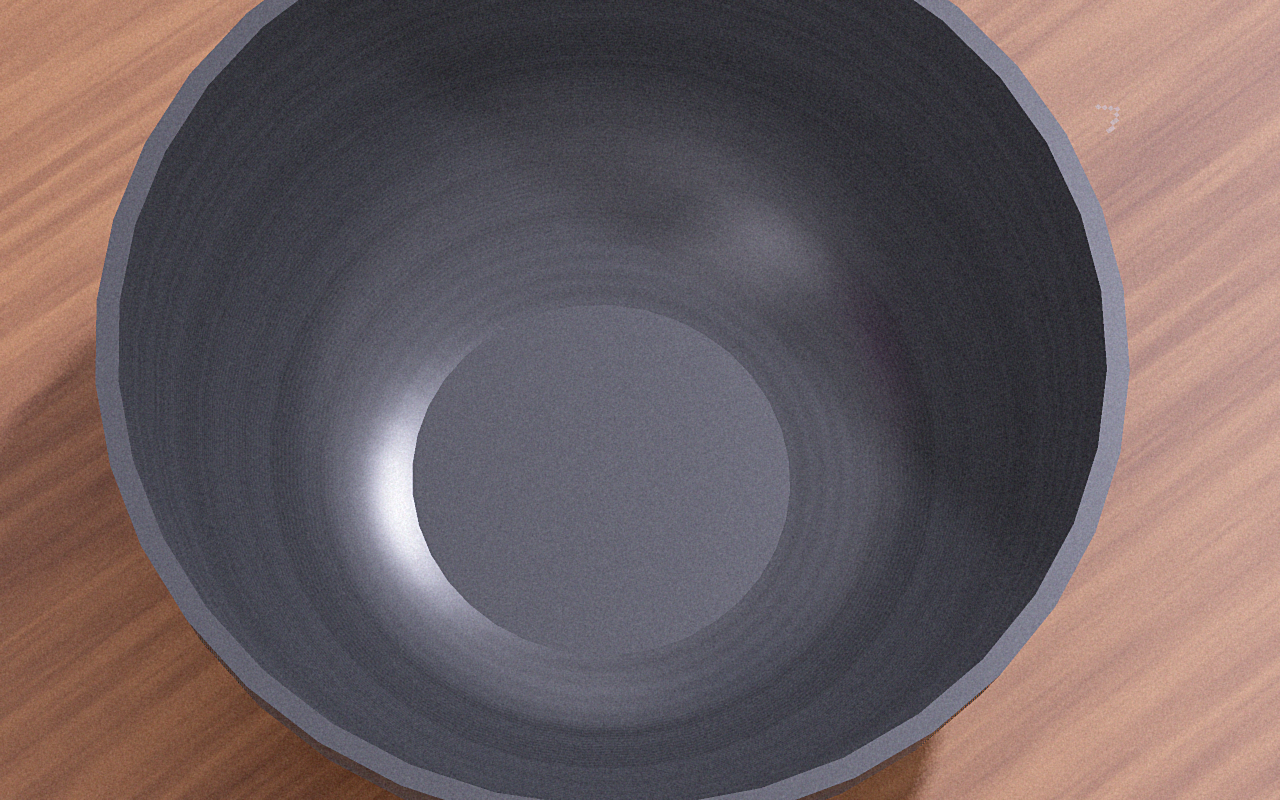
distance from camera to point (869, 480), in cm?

68.5 centimeters

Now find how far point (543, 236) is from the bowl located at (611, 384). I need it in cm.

2.4 centimeters

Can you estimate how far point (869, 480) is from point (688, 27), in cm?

6.8 centimeters

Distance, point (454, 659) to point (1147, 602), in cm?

9.8 centimeters

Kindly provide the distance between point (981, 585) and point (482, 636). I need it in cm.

7.0 centimeters

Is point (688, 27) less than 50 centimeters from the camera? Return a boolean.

false

